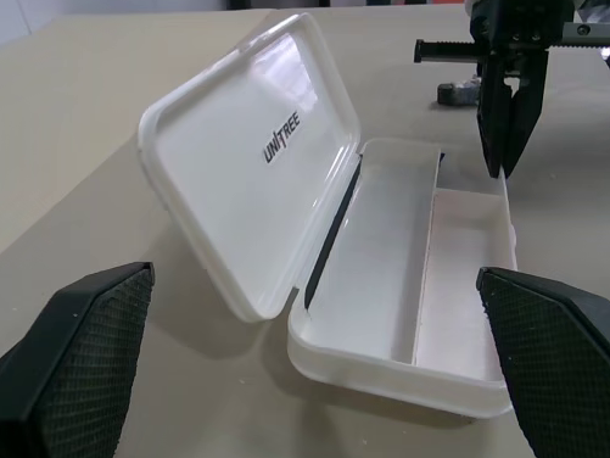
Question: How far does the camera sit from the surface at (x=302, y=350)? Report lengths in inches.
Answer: Approximately 6.6 inches.

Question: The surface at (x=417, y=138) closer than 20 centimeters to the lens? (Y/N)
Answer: N.

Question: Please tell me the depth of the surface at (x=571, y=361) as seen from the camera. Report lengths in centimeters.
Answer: Approximately 7.1 centimeters.

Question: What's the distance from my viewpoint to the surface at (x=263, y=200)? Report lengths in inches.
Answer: Approximately 8.3 inches.

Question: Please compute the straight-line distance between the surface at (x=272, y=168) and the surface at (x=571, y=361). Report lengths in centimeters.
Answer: Approximately 17.0 centimeters.

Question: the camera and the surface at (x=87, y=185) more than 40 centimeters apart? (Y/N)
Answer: N.

